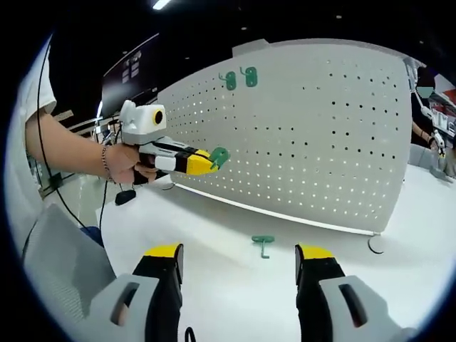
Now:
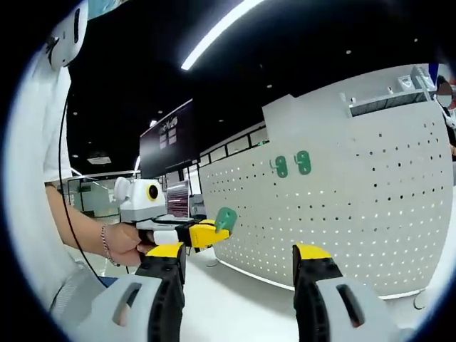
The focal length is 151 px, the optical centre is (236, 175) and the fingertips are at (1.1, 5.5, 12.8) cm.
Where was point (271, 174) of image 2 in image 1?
[221, 89]
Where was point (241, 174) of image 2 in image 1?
[195, 91]
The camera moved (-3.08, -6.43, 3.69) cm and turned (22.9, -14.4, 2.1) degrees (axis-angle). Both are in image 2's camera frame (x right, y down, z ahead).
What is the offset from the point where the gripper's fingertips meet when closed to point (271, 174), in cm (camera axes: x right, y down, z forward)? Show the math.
Match in image 1: (221, 89)
Lens distortion: too large to triangulate
Depth ≈ 32.5 cm
Right of the camera ≈ 7.5 cm
Down from the camera ≈ 0.0 cm
From the fingertips = (right, down, depth) − fingertips = (7.5, 0.0, 32.5) − (1.1, 5.5, 12.8) = (6.4, -5.5, 19.7) cm
If I closed now, would that point be between the fingertips? no
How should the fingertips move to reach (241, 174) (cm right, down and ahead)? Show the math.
Match in image 1: (195, 91)
Lens distortion: too large to triangulate
Depth ≈ 39.1 cm
Right of the camera ≈ 1.4 cm
Down from the camera ≈ 0.0 cm
From the fingertips = (right, down, depth) − fingertips = (1.4, 0.0, 39.1) − (1.1, 5.5, 12.8) = (0.3, -5.5, 26.3) cm
If I closed now, would that point be between the fingertips? no
